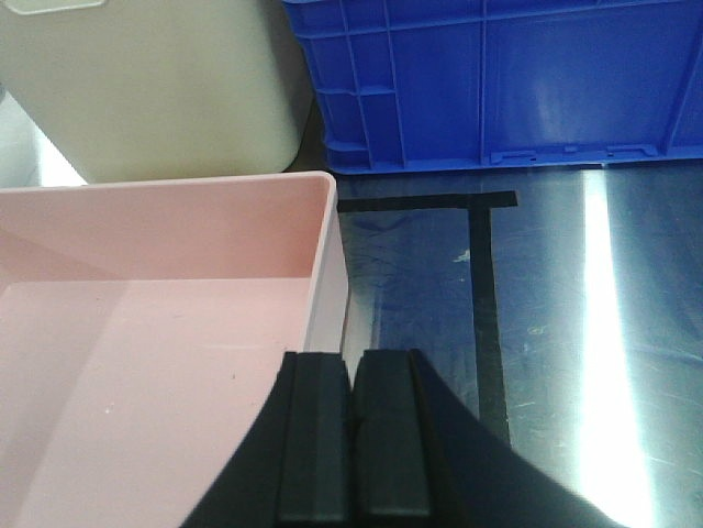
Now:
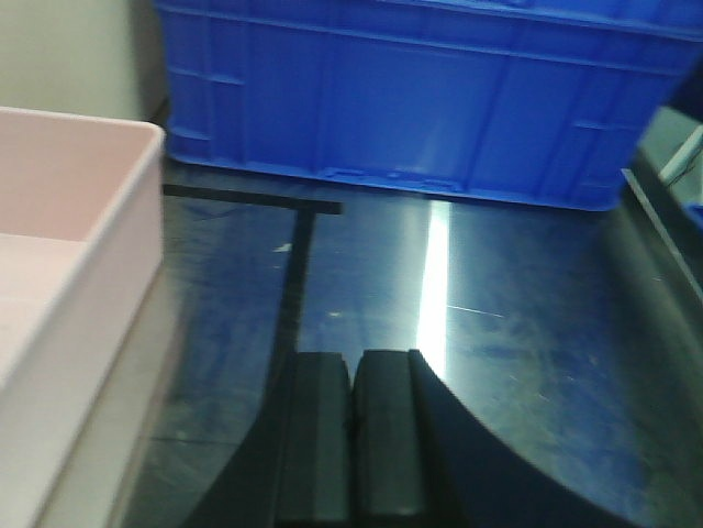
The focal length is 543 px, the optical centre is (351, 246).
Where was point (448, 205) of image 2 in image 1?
[643, 173]
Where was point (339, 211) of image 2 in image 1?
[515, 202]
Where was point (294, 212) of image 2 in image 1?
[466, 212]
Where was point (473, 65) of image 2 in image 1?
[664, 14]
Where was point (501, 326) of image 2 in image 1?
out of view
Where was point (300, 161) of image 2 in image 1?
[462, 152]
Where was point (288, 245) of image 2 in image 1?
[467, 252]
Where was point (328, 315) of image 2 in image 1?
[530, 332]
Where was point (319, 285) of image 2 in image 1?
[510, 296]
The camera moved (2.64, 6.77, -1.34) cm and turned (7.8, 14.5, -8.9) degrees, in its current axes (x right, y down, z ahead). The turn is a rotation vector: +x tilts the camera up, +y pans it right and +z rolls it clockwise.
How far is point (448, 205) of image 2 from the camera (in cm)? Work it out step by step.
Same point in image 1: (643, 173)
Lens distortion: small
Without the rotation = (643, 173) rotated by (-7.8, -14.5, 8.9) degrees = (485, 282)
Shift in y = 282 - 205 = 77 px
Pixels from centre = 282 - 246 = 36 px
Depth = (focal length * move down - pixels from centre * move ahead) / shift = (543 * 6.77 - 36 * (-1.34)) / 77 = (3676.11 - (-48.24)) / 77 = 3724.35 / 77 = 48.4 cm
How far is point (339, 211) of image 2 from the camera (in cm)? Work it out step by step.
Same point in image 1: (515, 202)
Lens distortion: small
Without the rotation = (515, 202) rotated by (-7.8, -14.5, 8.9) degrees = (372, 291)
Shift in y = 291 - 211 = 80 px
Pixels from centre = 291 - 246 = 45 px
Depth = (focal length * move down - pixels from centre * move ahead) / shift = (543 * 6.77 - 45 * (-1.34)) / 80 = (3676.11 - (-60.3)) / 80 = 3736.41 / 80 = 46.7 cm
